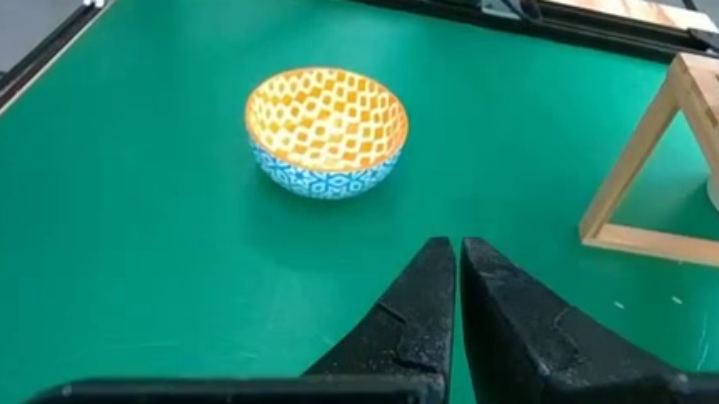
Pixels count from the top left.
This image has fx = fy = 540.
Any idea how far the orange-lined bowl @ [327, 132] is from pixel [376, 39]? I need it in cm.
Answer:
approx. 19.9 cm
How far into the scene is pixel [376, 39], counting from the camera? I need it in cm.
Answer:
approx. 60.5 cm
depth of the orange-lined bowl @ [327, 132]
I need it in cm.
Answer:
approx. 45.5 cm
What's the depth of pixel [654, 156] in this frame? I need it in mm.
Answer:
approx. 516 mm
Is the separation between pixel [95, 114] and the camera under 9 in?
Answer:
no
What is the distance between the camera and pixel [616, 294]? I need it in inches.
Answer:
approx. 15.3 in
